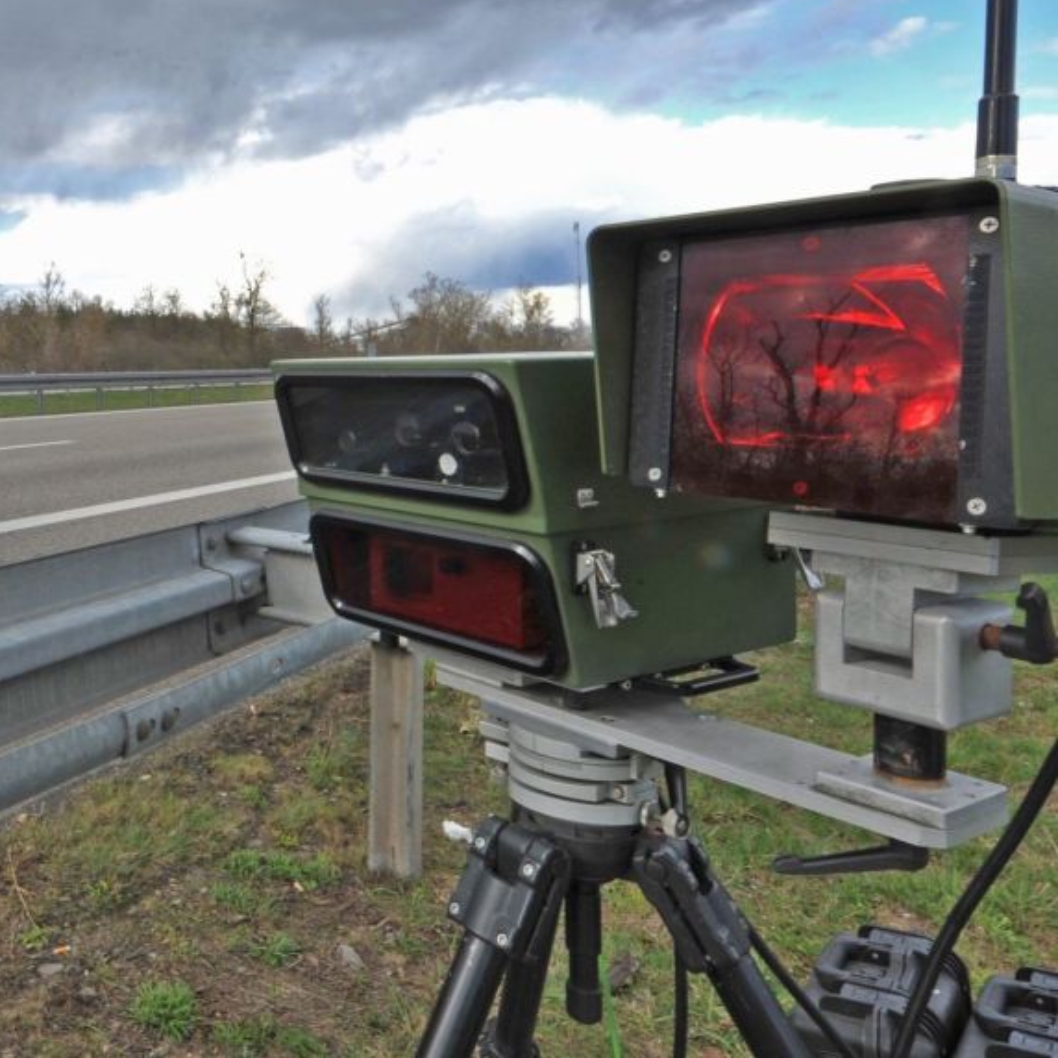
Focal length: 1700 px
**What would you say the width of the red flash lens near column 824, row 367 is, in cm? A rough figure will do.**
About 21cm across.

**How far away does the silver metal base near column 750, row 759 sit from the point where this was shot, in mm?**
Around 1093mm.

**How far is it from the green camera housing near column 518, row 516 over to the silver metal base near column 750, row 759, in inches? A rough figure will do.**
Just about 8in.

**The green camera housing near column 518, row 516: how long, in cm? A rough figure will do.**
37cm or so.

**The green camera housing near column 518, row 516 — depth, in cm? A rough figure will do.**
Looks like 111cm.

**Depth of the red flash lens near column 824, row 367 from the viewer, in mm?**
About 1057mm.

